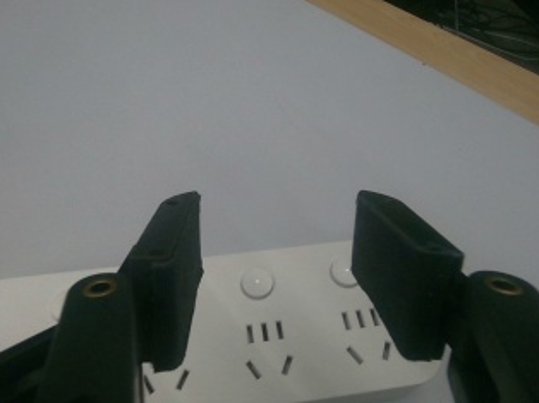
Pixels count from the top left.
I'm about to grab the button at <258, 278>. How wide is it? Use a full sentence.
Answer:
To grasp the button at <258, 278>, the gripper must open about 0.014 meters.
